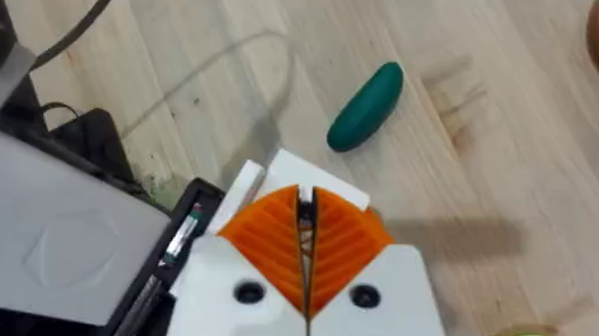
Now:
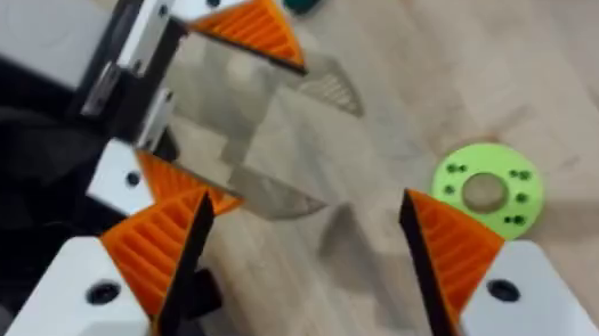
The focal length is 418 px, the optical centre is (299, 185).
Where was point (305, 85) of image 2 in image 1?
hidden
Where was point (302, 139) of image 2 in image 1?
hidden
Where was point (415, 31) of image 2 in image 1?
[473, 195]
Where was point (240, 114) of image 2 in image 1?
hidden
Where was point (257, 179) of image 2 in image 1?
hidden
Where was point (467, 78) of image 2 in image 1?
[526, 257]
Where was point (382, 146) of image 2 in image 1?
hidden
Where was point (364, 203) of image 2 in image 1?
out of view
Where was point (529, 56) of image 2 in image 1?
[593, 245]
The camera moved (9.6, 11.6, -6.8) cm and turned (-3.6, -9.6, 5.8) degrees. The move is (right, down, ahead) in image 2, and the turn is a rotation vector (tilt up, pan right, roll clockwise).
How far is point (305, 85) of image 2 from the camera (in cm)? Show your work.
Same point in image 1: hidden, so can't triangulate
Depth ~ 43.4 cm
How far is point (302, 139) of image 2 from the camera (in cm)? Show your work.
Same point in image 1: hidden, so can't triangulate
Depth ~ 43.6 cm
